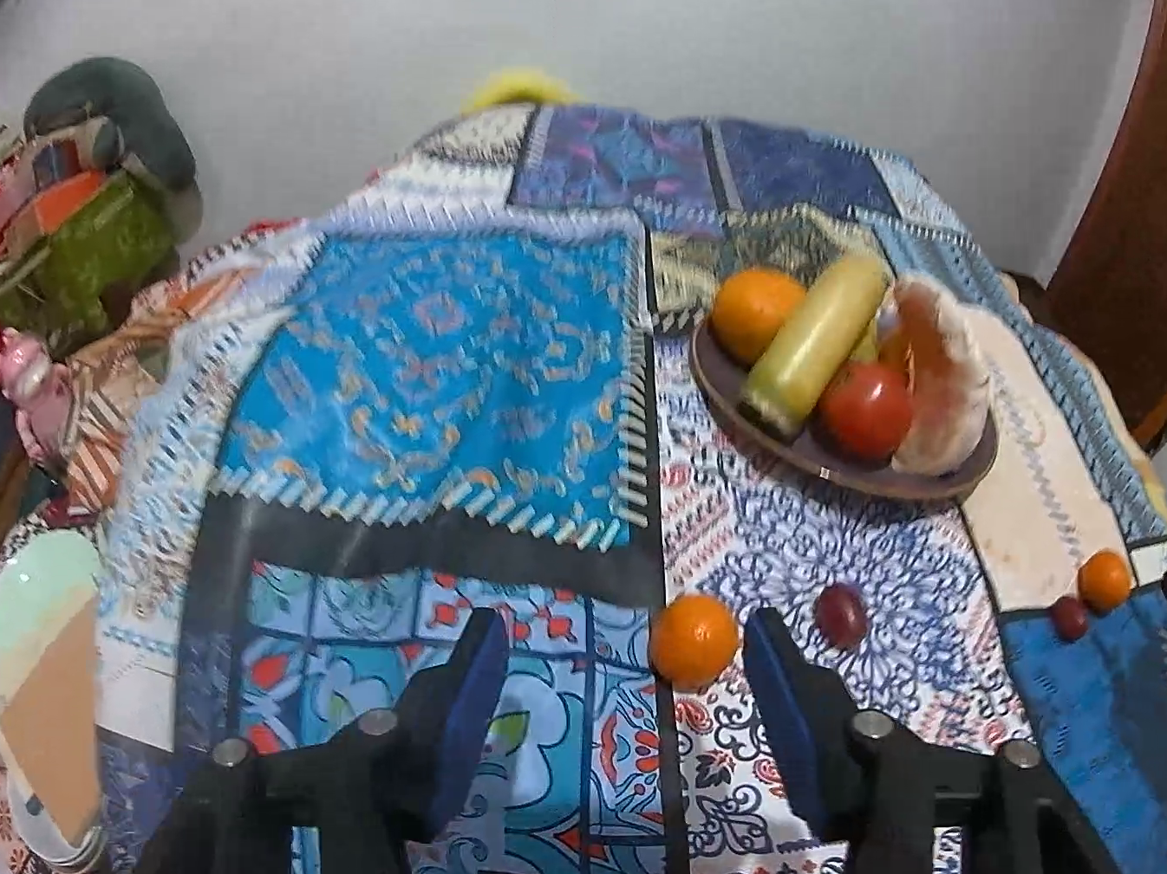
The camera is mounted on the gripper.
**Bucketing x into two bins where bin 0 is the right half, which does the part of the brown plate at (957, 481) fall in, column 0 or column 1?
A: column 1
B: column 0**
B

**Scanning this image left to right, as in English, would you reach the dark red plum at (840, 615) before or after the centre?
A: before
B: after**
B

